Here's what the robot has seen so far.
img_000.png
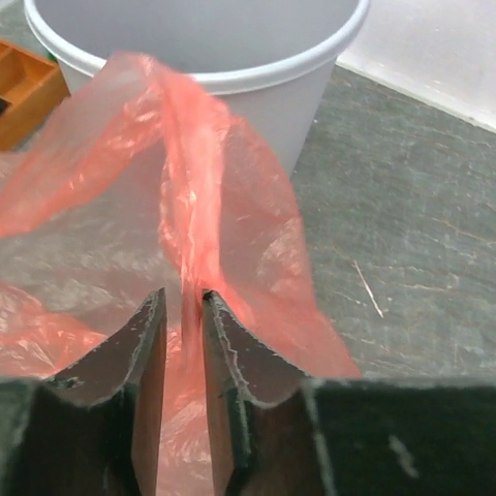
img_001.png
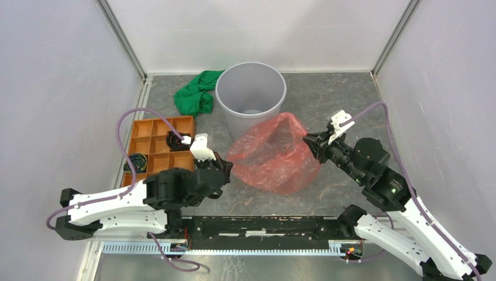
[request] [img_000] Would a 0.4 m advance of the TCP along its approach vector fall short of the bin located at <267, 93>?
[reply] no
